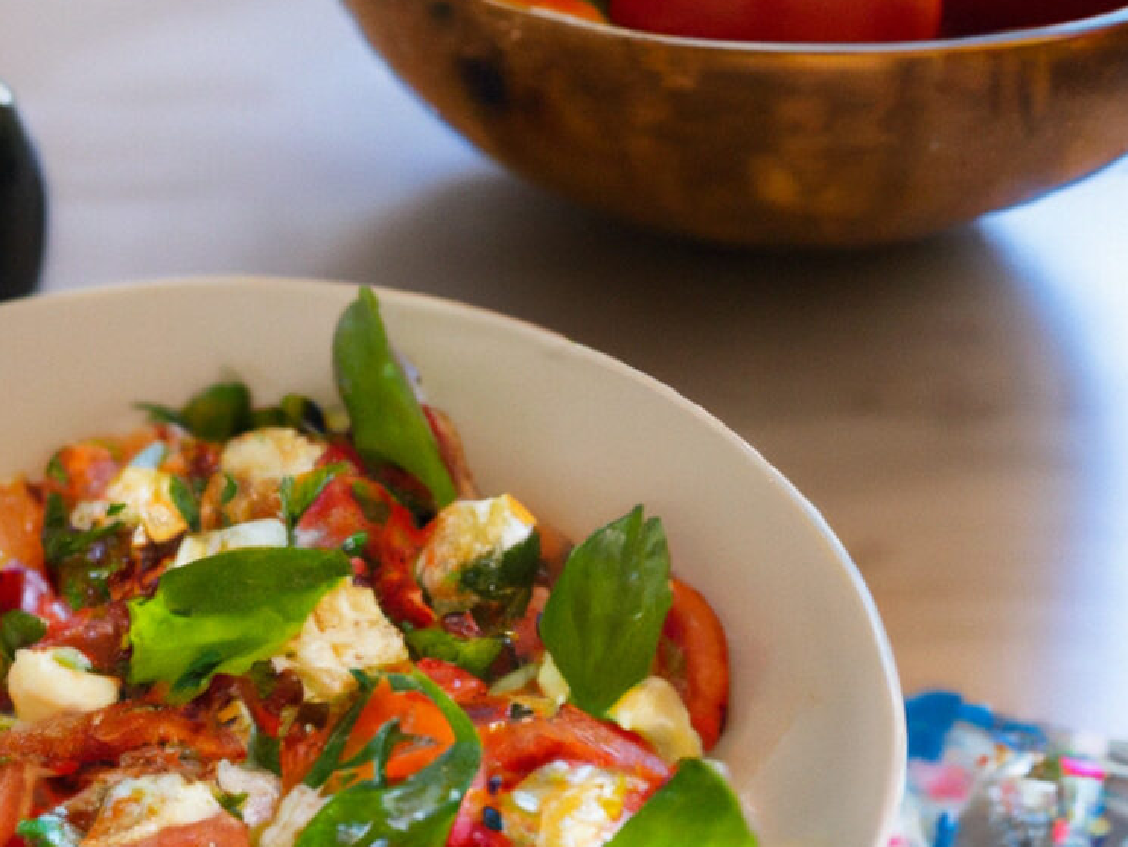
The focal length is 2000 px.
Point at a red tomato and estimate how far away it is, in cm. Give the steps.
Pixel: (696, 660)
Endpoints: (682, 582), (713, 745)
Apparent size = √((713 − 682)² + (745 − 582)²) = 166 px
Actual size ≈ 3.1 cm
Depth = focal length × actual size / apparent size = 2000 × 3.1 / 166 = 37.3 cm
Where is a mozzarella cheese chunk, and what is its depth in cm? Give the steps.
Pixel: (148, 809)
Endpoints: (79, 843), (210, 788)
Apparent size = √((210 − 79)² + (843 − 788)²) = 142 px
Actual size ≈ 2.4 cm
Depth = focal length × actual size / apparent size = 2000 × 2.4 / 142 = 33.8 cm
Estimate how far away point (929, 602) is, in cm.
42.8
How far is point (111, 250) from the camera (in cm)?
56.1
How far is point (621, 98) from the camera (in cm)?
43.2
